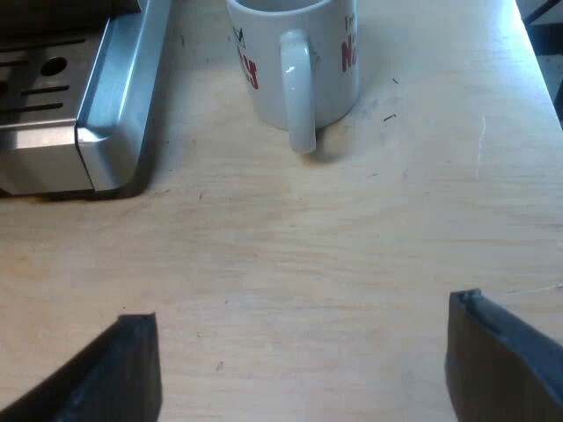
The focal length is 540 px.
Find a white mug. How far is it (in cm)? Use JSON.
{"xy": [295, 57], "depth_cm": 29.9}
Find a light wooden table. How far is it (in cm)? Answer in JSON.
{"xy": [352, 246], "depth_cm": 32.0}
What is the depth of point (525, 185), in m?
0.33
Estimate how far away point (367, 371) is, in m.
0.28
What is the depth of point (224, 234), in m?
0.34
